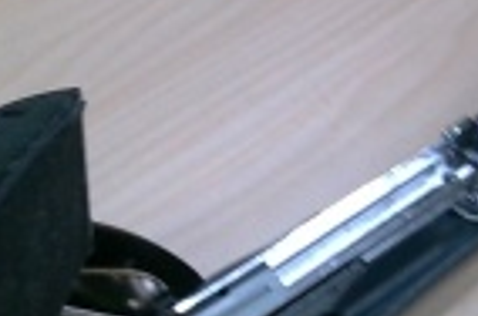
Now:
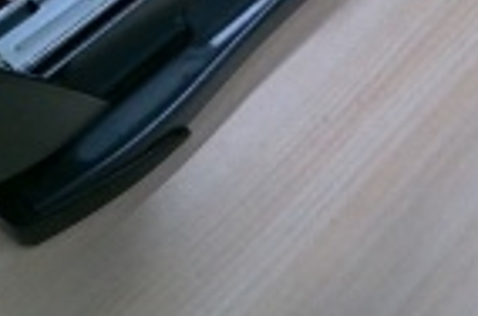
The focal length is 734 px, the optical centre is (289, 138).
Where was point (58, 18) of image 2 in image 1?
[244, 305]
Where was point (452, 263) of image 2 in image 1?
out of view
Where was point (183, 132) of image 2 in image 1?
out of view
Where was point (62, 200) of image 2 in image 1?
out of view
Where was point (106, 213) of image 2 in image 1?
out of view
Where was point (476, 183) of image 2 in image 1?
out of view
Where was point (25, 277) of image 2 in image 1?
out of view
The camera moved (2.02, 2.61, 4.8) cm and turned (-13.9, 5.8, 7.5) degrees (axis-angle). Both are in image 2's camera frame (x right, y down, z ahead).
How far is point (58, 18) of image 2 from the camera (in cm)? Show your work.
Match in image 1: (244, 305)
Lens distortion: small
Corrected for the turn = (244, 305) rotated by (13.9, -5.8, -7.5) degrees = (181, 134)
Shift in x = 181 - 58 = 123 px
Pixels from centre = 181 - 289 = -108 px
Depth = (focal length * move right - pixels from centre * move ahead) / shift = (734 * 2.02 - (-108) * 4.8) / 123 = (1482.68 - (-518.4)) / 123 = 2001.08 / 123 = 16.3 cm
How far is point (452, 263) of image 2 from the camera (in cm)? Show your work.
Match in image 1: out of view, so can't triangulate
Depth ≈ 18.8 cm
